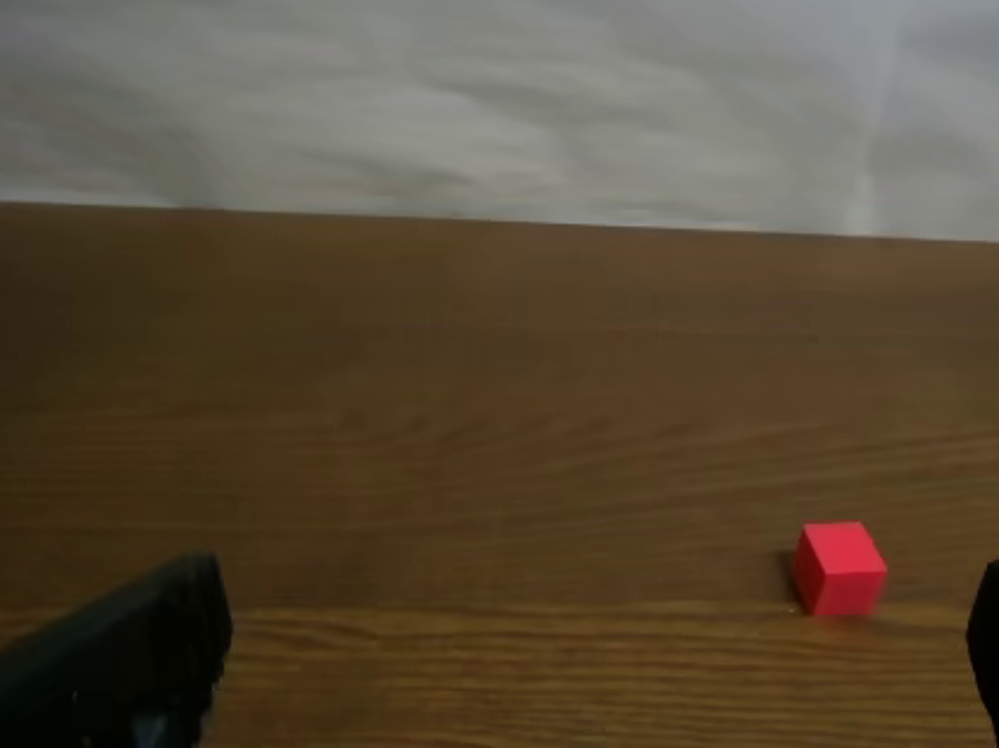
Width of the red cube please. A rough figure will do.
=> 0.04 m
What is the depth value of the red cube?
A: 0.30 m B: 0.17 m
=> A: 0.30 m
